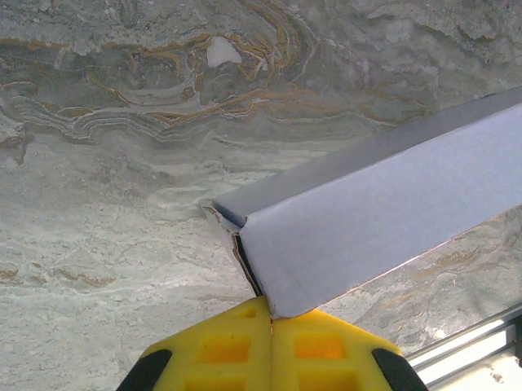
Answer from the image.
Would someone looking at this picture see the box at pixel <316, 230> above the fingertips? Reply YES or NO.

YES

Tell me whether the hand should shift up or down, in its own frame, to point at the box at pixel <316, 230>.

up

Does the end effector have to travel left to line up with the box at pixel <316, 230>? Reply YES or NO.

NO

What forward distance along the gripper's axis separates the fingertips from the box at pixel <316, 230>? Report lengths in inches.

0.4

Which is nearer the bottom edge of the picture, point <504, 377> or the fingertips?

point <504, 377>

